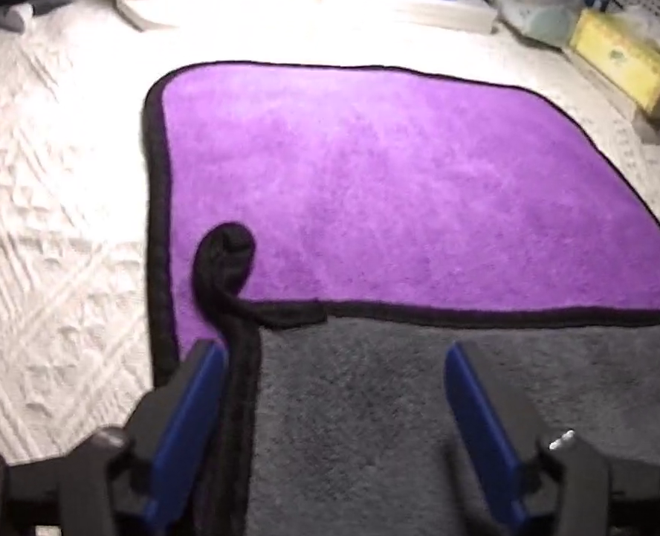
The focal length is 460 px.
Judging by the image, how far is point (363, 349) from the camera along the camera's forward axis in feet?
0.452

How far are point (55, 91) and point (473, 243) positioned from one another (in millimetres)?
225

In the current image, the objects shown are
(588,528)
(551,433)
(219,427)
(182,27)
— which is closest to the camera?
(588,528)

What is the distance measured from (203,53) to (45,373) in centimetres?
20.8

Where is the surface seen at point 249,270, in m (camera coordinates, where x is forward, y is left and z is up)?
(0.154, 0.027, -0.001)

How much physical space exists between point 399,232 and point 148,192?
104 millimetres

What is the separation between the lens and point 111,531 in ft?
0.177

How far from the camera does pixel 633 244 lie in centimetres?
21.9

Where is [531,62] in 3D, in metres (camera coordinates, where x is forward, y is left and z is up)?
(0.370, -0.192, 0.192)

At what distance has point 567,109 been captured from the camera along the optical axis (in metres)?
0.321

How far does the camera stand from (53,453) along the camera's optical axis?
0.349 feet

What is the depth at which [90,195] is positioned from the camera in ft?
0.540

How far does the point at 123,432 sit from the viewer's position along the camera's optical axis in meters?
0.076

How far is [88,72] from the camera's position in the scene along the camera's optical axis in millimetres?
215

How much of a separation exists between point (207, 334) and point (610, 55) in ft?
1.378

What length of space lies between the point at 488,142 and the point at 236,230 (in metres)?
0.167

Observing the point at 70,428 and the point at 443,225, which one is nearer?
the point at 70,428

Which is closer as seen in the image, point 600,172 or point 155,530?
point 155,530

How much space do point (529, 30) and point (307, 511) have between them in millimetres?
456

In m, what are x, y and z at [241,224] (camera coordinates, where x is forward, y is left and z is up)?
(0.158, 0.031, 0.015)

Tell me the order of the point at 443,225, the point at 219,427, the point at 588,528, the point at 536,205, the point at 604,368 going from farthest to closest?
the point at 536,205 → the point at 443,225 → the point at 604,368 → the point at 219,427 → the point at 588,528

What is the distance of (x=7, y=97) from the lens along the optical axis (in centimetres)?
18.8

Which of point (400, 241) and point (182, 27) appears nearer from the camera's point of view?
point (400, 241)
